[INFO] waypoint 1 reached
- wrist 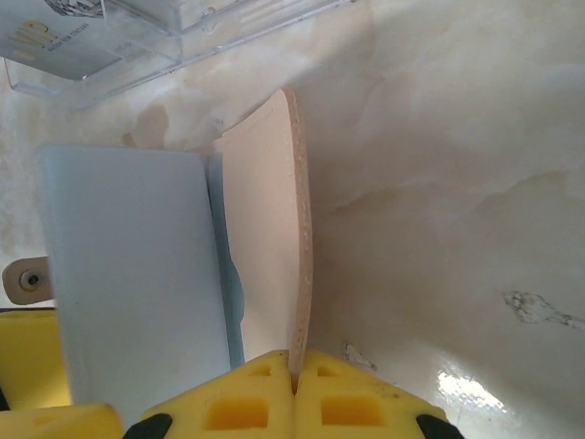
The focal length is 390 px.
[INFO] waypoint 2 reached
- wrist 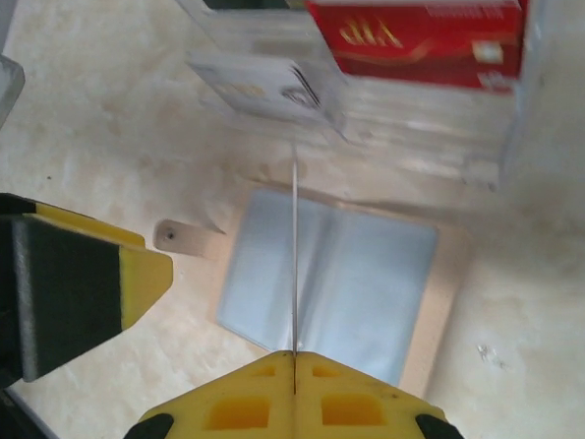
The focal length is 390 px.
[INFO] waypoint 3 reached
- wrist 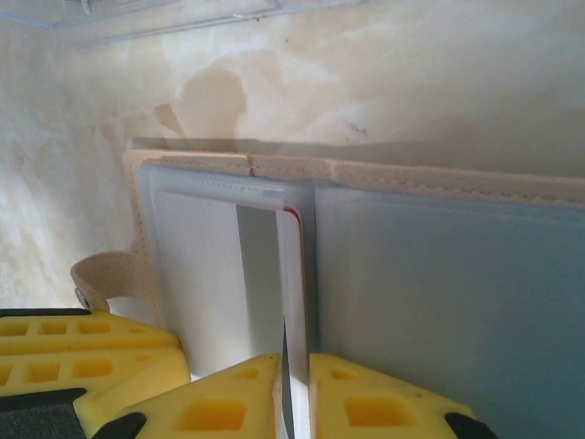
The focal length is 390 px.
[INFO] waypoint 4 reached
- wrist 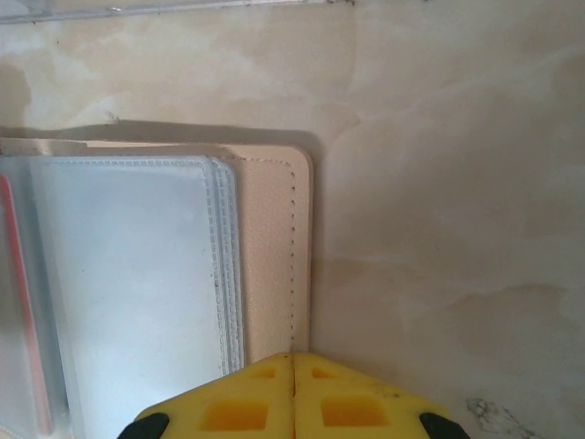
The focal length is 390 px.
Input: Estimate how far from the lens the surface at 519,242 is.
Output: 7.0 centimetres
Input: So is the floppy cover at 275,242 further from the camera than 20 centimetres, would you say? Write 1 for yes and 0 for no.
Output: 0
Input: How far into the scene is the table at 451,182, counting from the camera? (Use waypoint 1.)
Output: 9.4 centimetres
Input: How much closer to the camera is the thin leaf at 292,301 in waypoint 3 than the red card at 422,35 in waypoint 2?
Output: 6.8 centimetres
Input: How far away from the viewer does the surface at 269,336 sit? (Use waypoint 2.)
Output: 23.8 centimetres
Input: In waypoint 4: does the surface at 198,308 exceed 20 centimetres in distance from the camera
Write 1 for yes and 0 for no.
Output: 0
